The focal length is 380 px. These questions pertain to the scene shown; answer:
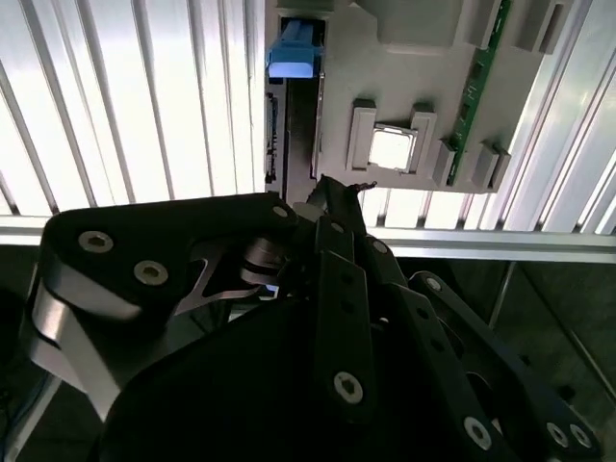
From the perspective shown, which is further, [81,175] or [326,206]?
[81,175]

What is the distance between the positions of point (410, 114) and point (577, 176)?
0.564ft

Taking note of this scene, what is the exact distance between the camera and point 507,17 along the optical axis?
24.3 centimetres

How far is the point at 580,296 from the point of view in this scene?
1.41 meters

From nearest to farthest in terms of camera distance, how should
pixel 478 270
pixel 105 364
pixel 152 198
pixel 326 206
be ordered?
pixel 105 364 → pixel 326 206 → pixel 152 198 → pixel 478 270

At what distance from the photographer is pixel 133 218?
0.273ft

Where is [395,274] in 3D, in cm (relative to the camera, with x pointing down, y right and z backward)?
(1.4, 2.7, -11.5)

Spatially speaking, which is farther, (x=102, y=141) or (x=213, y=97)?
(x=102, y=141)

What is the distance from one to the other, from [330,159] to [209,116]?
4.24 inches

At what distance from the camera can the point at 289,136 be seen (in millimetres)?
164

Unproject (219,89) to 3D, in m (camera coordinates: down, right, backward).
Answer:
(-0.111, -0.070, -0.304)

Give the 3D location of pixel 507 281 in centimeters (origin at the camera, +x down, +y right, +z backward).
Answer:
(18.6, 70.9, -133.6)

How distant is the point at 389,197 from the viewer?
36.0cm

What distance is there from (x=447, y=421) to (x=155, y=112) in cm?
31.8

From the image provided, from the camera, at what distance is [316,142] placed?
166mm

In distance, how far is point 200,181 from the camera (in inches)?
13.83

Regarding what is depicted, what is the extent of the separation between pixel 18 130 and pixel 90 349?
1.127ft

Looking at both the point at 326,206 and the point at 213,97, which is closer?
the point at 326,206

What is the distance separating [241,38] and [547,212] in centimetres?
31.9

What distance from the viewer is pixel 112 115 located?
1.035 ft

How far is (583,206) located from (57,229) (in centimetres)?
42.5

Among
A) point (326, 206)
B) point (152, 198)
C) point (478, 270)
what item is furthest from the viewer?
point (478, 270)

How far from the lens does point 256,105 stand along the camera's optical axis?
311 millimetres
